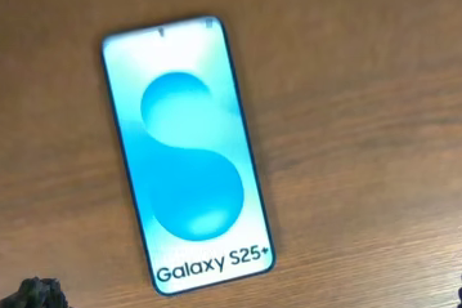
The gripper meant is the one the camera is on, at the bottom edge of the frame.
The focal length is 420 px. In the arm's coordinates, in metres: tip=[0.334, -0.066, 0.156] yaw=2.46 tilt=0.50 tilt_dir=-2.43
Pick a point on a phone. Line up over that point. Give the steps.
Phone: pixel (167, 61)
Going straight down, the gripper lands at: (240, 218)
Gap right in the image ~ -0.044 m
Gap up in the image ~ 0.093 m
Image right, in the arm's axes = (cos(yaw), sin(yaw)) = (cos(2.46), sin(2.46)) = (-0.777, 0.630)
Image up, in the arm's axes = (-sin(yaw), cos(yaw)) = (-0.630, -0.777)
Move = gap right * image right + gap up * image up = -0.044 * (-0.777, 0.630) + 0.093 * (-0.630, -0.777) = (-0.024, -0.100) m
Goal = tip + move = (0.334, -0.066) + (-0.024, -0.100) = (0.310, -0.166) m
Distance to move = sqrt((-0.024)**2 + (-0.100)**2) = 0.103 m
Lined up before moving (within 0.02 m)? 0.103 >= 0.02, so no
